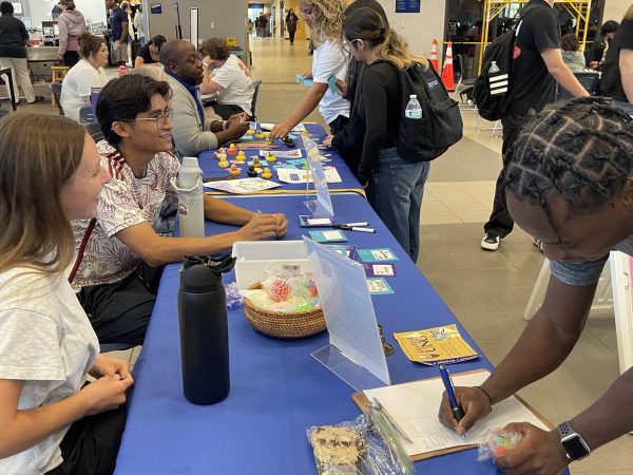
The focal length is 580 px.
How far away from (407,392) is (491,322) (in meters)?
1.89

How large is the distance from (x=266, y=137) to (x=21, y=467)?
109 inches

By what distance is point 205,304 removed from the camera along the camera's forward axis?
3.44ft

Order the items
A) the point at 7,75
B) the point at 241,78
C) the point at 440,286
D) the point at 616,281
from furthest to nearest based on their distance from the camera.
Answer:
1. the point at 7,75
2. the point at 241,78
3. the point at 440,286
4. the point at 616,281

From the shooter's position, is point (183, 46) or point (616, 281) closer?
point (616, 281)

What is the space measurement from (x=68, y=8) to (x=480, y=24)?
7398 mm

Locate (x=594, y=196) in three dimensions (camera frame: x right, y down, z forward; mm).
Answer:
(396, -58, 824)

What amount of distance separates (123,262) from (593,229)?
5.08ft

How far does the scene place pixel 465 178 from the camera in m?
5.47

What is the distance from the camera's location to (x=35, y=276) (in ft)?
3.60

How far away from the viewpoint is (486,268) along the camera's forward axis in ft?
11.7

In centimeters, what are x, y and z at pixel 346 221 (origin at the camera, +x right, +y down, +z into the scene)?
(11, -6, 216)

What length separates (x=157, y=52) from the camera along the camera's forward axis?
6.82 m

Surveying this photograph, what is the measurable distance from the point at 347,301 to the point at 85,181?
0.61 meters

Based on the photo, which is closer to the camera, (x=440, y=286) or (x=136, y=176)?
(x=136, y=176)

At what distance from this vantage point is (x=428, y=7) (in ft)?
33.5

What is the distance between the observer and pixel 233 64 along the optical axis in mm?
4727

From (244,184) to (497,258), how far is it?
1870mm

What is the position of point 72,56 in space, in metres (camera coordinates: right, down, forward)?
(-3.95, -2.92, 9.34)

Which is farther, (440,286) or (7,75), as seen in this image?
(7,75)

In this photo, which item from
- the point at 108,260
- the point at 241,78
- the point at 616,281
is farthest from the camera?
the point at 241,78

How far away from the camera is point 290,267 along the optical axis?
160 centimetres

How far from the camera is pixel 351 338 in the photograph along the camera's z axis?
124 cm
